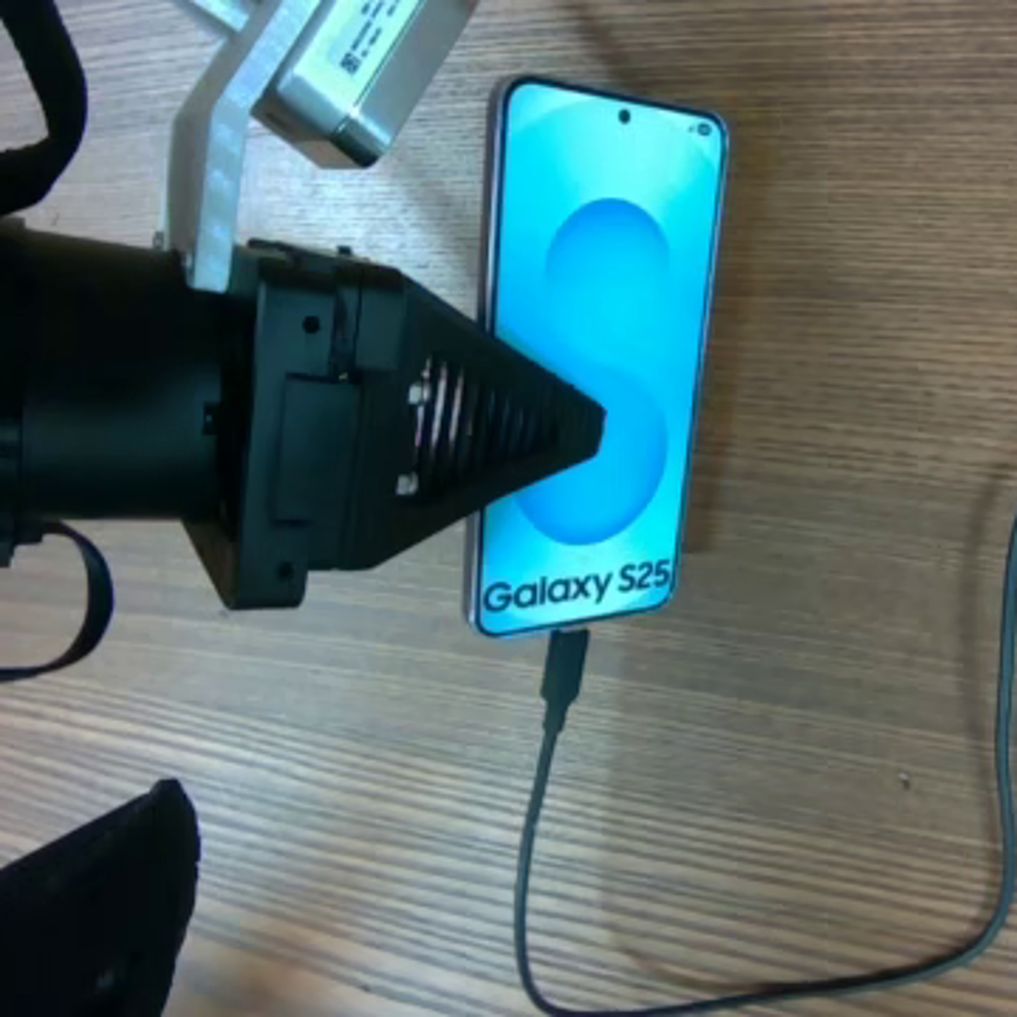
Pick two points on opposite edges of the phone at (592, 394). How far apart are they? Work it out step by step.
Physical size ≈ 14.4 cm
Opposite edges: (578, 622), (611, 95)
Apparent size = √((611 − 578)² + (622 − 95)²) = 528 px
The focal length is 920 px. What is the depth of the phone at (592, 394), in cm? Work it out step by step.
Distance from the camera = focal length × physical size ÷ apparent size = 920 × 14.4 ÷ 528 = 25.1 cm
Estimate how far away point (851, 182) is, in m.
0.268
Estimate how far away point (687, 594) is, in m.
0.309
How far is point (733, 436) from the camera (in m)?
0.293
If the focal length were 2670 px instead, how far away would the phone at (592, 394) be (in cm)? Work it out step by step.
Distance from the camera = focal length × physical size ÷ apparent size = 2670 × 14.4 ÷ 528 = 72.8 cm
